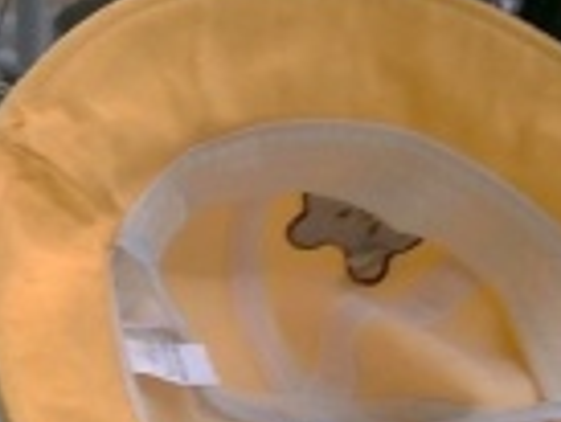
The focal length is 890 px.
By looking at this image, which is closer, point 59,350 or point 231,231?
point 59,350

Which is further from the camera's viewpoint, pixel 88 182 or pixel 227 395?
pixel 227 395

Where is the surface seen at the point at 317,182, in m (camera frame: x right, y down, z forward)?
(0.011, -0.008, 0.286)

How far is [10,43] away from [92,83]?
2.209 metres

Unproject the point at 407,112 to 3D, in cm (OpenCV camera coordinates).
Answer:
(3.7, -2.9, 27.8)

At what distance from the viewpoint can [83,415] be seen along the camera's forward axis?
16.9cm

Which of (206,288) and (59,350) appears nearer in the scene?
(59,350)

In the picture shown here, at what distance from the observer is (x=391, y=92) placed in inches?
10.82

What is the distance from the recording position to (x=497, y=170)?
0.281 m

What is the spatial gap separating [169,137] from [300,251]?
9.2 cm

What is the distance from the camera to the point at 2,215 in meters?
0.183

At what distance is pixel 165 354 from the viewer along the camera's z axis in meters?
0.244

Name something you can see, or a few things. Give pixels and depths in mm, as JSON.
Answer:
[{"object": "hat", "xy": [382, 403], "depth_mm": 282}]

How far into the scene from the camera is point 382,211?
29.4 centimetres

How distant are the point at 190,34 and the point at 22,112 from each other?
2.24 inches

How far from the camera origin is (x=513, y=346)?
27.8 cm

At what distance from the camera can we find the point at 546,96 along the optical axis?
0.281 metres

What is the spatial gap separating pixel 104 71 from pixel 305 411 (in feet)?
0.445
